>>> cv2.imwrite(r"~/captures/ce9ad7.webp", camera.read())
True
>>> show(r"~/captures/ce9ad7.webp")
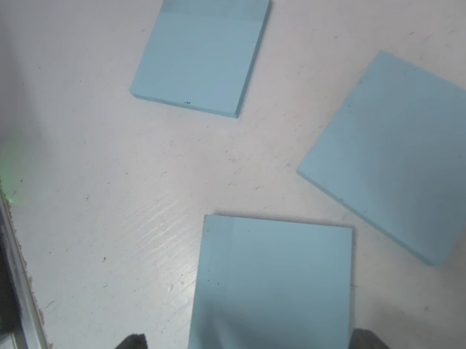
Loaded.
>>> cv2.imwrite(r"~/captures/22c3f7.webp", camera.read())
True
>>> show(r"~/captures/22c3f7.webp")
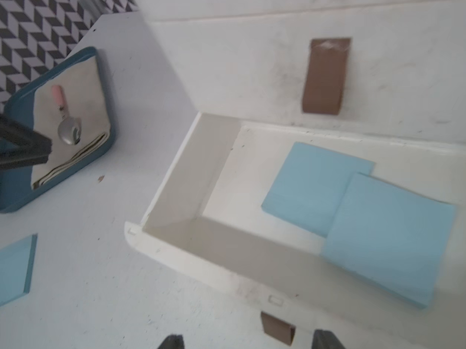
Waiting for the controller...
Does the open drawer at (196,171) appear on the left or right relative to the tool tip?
left
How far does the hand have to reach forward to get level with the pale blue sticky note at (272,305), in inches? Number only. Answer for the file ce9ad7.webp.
1
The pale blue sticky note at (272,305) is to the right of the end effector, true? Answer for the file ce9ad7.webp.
Yes
